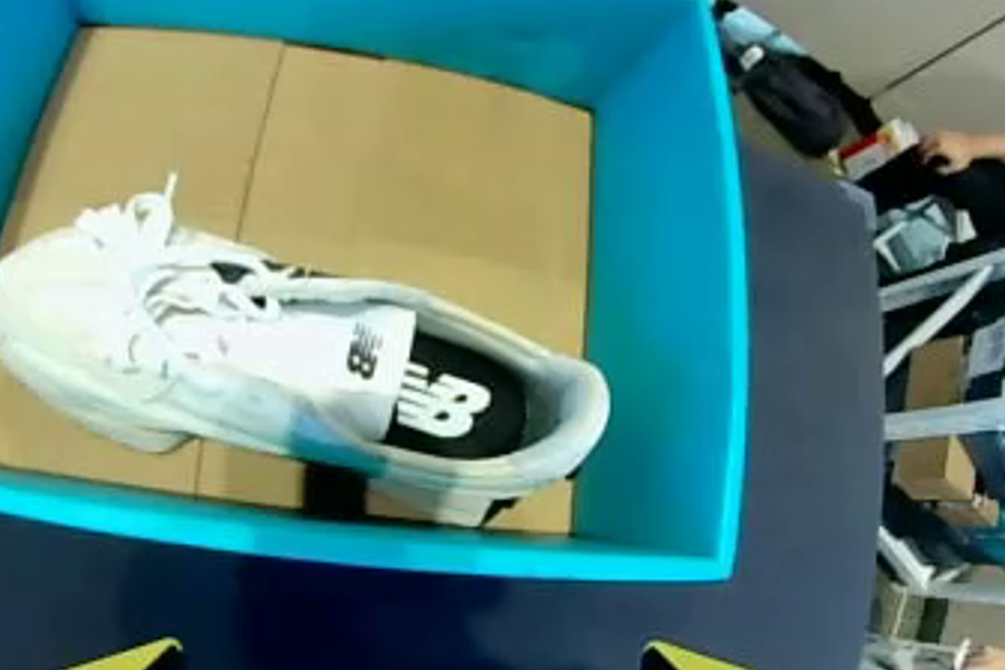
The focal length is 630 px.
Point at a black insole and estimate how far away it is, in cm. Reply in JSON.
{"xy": [465, 405], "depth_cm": 29.8}
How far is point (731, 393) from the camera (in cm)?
23.6
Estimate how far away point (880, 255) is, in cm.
134.9
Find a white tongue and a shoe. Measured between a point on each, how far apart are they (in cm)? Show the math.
White tongue: at (336, 354), depth: about 23.5 cm
Shoe: at (151, 330), depth: about 22.8 cm
Gap in the image plane: about 7.4 cm
Depth gap = 23.5 - 22.8 = 0.7 cm
Total distance = sqrt(gap in the image plane^2 + depth gap^2) = sqrt(7.4^2 + 0.7^2) = 7.4 cm
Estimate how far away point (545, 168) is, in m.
0.374
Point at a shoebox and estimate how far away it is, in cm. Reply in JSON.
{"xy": [444, 1], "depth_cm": 29.8}
